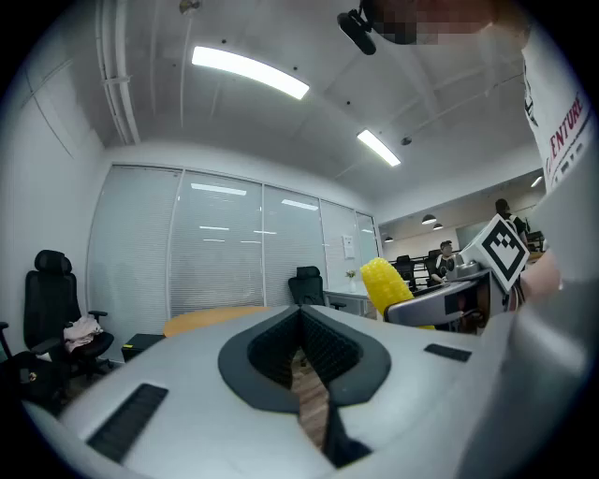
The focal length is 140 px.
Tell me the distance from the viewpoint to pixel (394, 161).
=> Approximately 204 cm.
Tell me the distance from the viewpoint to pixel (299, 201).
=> Approximately 222 cm.
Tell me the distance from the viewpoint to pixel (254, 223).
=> Approximately 175 cm.
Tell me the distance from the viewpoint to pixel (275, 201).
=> Approximately 199 cm.
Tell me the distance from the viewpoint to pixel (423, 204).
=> Approximately 252 cm.
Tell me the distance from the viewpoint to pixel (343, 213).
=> Approximately 278 cm.
